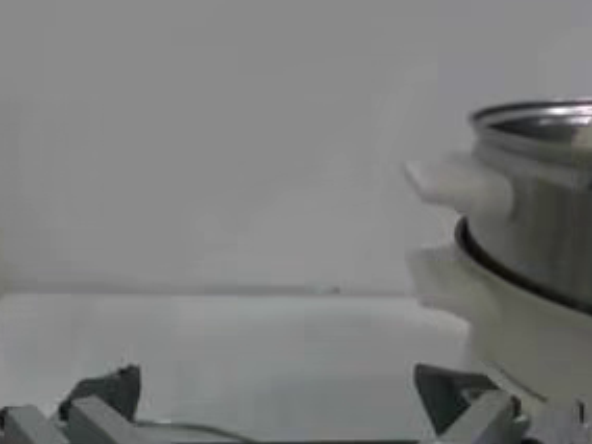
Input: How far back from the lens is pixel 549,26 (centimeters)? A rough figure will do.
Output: Roughly 66 cm from the viewpoint.
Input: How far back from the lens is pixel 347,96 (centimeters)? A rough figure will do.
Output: Roughly 67 cm from the viewpoint.
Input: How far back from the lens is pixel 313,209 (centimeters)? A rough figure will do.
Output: Roughly 70 cm from the viewpoint.
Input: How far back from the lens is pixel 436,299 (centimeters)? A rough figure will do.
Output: Roughly 38 cm from the viewpoint.
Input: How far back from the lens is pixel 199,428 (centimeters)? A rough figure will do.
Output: Roughly 47 cm from the viewpoint.
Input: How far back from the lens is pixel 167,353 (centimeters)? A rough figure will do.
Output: Roughly 58 cm from the viewpoint.
